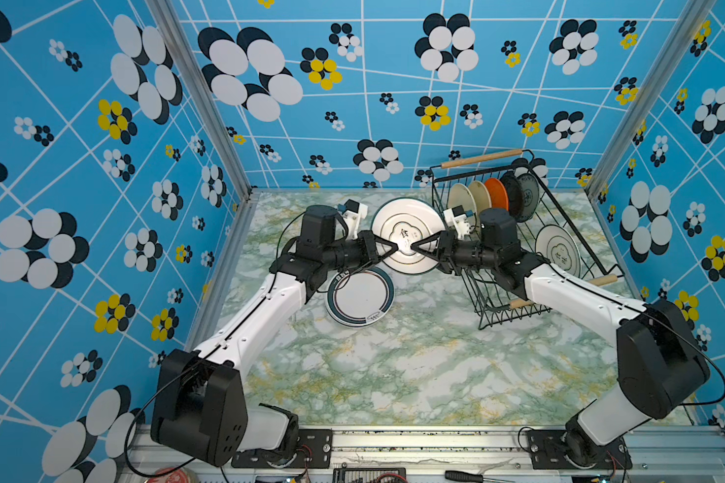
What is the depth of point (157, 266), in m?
0.83
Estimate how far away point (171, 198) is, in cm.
87.7
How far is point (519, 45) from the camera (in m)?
0.90
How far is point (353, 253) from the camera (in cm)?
70.7
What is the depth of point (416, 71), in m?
0.95
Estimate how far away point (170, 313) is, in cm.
87.7
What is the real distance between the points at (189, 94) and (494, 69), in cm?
79.9
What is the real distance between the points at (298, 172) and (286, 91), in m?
0.30
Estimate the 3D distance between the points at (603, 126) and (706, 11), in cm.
33.9
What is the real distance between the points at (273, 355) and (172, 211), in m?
0.43
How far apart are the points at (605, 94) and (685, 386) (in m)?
0.80
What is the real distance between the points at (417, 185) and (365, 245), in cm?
59.6
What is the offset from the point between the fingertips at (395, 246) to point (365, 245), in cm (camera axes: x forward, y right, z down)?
-9.2, -5.7, -0.8
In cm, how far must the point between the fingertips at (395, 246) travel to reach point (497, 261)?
22.5
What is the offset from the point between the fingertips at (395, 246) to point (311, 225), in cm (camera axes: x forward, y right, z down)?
-16.5, -14.6, -4.8
